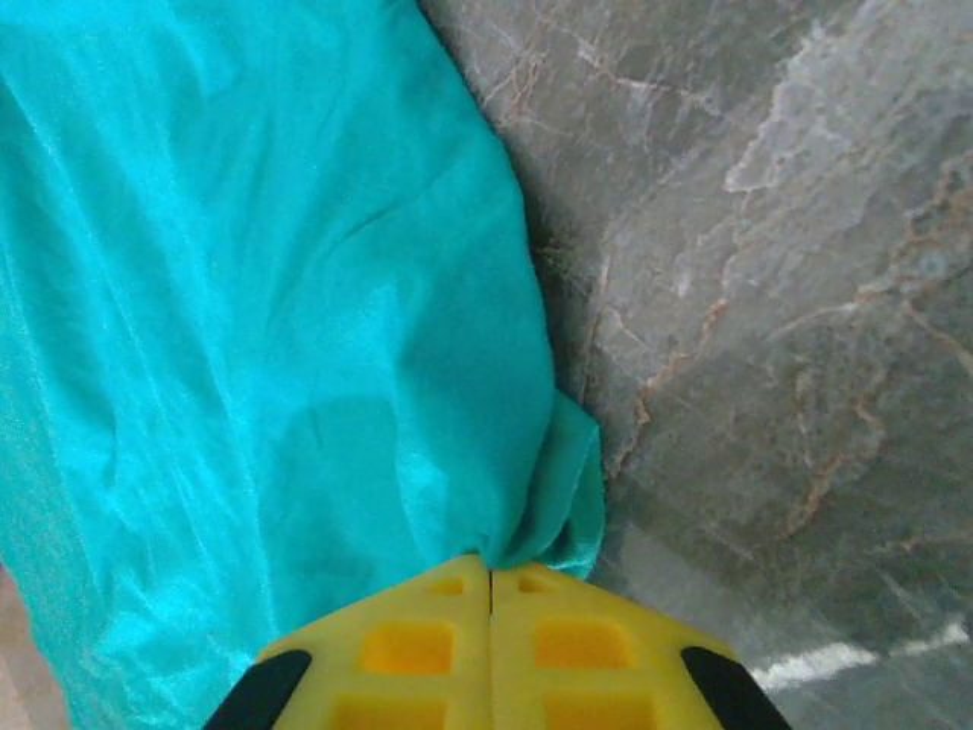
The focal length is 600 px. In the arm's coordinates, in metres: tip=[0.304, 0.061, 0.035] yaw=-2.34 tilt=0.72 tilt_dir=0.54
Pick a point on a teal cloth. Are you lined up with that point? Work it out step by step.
Teal cloth: pixel (274, 335)
Going straight down, the gripper lands at: (536, 552)
Error right in the picture ≈ -0.078 m
Error up in the picture ≈ 0.026 m
Picture right, in the arm's axes = (cos(yaw), sin(yaw)) = (cos(-2.34), sin(-2.34)) = (-0.696, -0.718)
Picture up, in the arm's axes = (-sin(yaw), cos(yaw)) = (0.718, -0.696)
Move = error right · picture right + error up · picture up = -0.078 · (-0.696, -0.718) + 0.026 · (0.718, -0.696) = (0.073, 0.038) m
Target = tip + move = (0.304, 0.061) + (0.073, 0.038) = (0.377, 0.099) m
Length of the move = √(0.073² + 0.038²) = 0.082 m
Lined up (within 0.02 m)? 0.082 ≥ 0.02, so no
